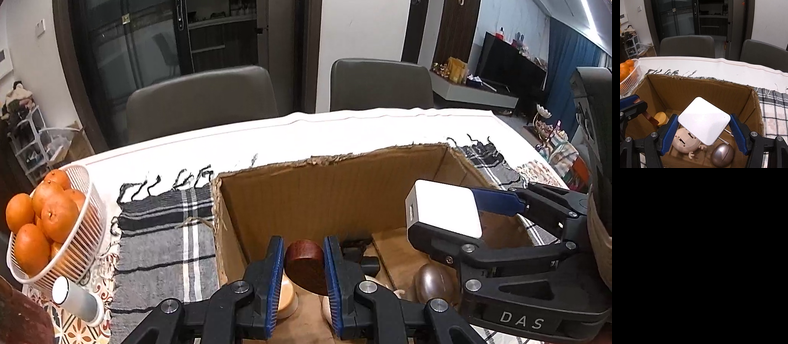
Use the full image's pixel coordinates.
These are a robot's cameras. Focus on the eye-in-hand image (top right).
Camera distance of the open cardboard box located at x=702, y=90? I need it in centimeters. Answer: Maybe 18.7 centimeters.
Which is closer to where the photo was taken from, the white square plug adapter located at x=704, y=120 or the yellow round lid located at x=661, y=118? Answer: the white square plug adapter
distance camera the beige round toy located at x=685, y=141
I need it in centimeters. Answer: Around 18.4 centimeters.
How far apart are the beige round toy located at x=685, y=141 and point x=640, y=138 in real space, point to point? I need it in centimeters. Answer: My estimate is 11.2 centimeters.
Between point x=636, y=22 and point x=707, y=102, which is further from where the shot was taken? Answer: It's point x=636, y=22.
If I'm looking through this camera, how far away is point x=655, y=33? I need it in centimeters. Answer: Somewhere near 133.2 centimeters.
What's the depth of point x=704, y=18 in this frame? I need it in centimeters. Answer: The camera is 259.4 centimeters from point x=704, y=18.
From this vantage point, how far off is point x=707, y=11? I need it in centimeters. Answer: Its depth is about 260.1 centimeters.
